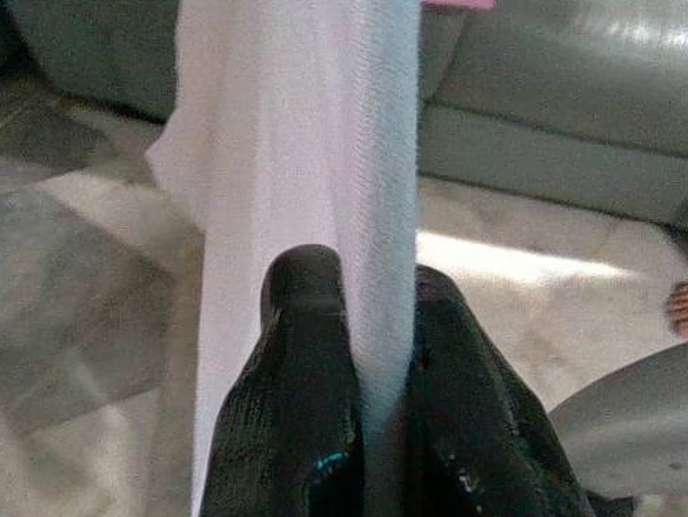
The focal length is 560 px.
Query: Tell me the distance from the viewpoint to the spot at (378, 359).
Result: 2.5 inches.
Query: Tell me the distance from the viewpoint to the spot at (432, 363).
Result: 2.5 inches.
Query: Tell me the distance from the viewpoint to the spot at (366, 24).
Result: 2.3 inches.
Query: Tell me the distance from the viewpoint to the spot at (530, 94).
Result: 34.4 inches.
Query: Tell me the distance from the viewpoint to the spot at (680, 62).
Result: 32.7 inches.
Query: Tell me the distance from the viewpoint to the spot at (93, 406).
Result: 29.4 inches.
